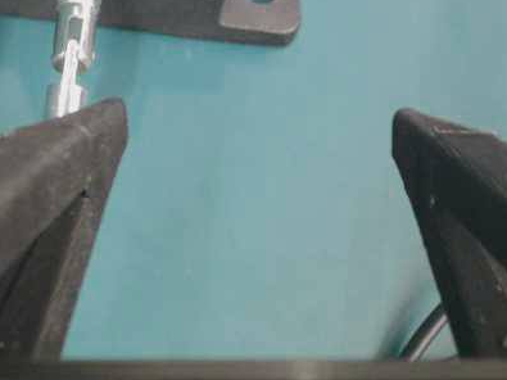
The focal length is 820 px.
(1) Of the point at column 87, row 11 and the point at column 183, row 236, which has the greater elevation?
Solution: the point at column 87, row 11
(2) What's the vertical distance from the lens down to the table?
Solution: 0.251 meters
